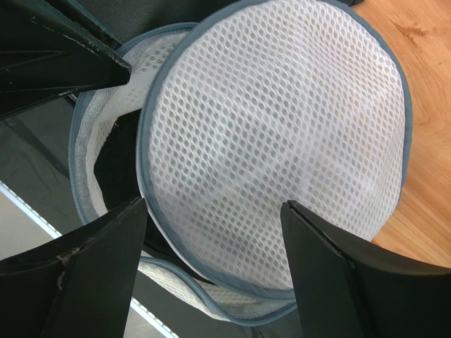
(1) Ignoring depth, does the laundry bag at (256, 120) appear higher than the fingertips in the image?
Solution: Yes.
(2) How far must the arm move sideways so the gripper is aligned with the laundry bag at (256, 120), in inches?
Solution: Something like 0.9 inches right.
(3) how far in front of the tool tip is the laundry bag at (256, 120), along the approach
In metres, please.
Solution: It's 0.036 metres.
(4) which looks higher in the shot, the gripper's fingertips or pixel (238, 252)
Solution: In the shot, the gripper's fingertips appear higher than pixel (238, 252).
